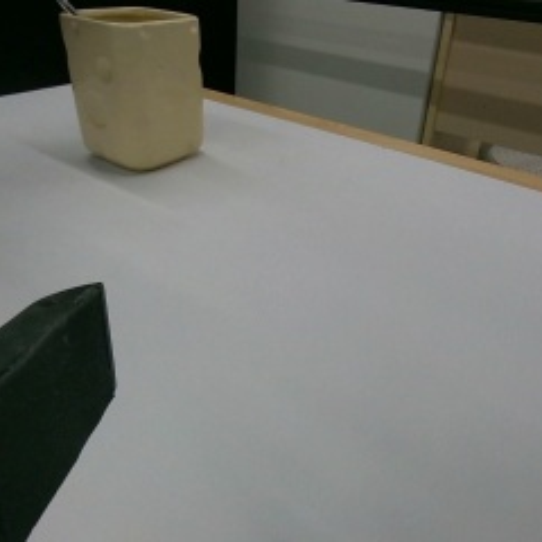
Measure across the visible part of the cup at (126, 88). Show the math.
Actual size ≈ 9.6 cm
Opposite edges: (74, 91), (200, 84)
Size in the image = √((200 − 74)² + (91 − 84)²) = 126 px
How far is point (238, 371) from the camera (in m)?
0.215
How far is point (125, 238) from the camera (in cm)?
30.5
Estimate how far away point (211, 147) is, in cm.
44.9
